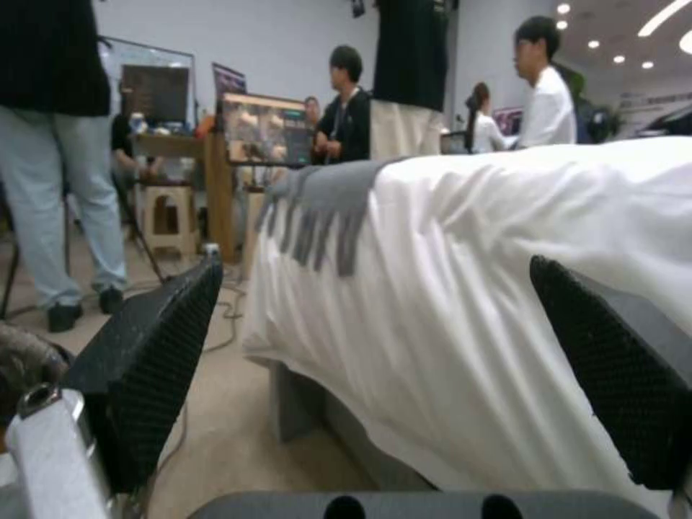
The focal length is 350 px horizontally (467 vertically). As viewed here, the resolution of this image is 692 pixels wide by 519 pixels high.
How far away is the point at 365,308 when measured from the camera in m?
0.513

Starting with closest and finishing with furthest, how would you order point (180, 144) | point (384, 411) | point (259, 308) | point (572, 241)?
point (572, 241) → point (384, 411) → point (259, 308) → point (180, 144)

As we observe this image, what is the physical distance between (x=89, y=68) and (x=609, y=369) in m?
1.752

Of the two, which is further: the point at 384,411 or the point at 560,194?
the point at 384,411

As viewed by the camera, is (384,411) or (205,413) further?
(205,413)

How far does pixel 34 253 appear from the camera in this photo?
136.5cm

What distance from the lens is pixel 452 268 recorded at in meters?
0.387

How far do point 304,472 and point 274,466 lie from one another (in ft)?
0.242

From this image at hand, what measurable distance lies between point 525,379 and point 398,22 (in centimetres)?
116.2

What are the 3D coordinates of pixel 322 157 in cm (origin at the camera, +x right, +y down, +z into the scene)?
(-18.2, -50.8, 231.2)

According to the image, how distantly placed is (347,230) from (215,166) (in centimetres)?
201.7

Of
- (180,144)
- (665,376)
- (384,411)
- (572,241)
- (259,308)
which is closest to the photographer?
(665,376)

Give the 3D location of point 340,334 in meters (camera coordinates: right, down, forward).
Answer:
(-0.015, 0.091, 0.570)

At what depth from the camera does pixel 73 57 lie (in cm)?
128.7

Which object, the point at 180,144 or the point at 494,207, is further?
the point at 180,144

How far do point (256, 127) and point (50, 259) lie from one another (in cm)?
104.2

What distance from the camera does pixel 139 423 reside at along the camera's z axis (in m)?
0.077

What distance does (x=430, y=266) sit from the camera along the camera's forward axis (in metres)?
0.411

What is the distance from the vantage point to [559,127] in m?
1.759

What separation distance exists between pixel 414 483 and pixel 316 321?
30.3 centimetres

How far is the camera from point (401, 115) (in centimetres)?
127.8

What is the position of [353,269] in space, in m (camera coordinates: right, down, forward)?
(0.005, 0.012, 0.535)

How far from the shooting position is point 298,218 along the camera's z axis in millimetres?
701
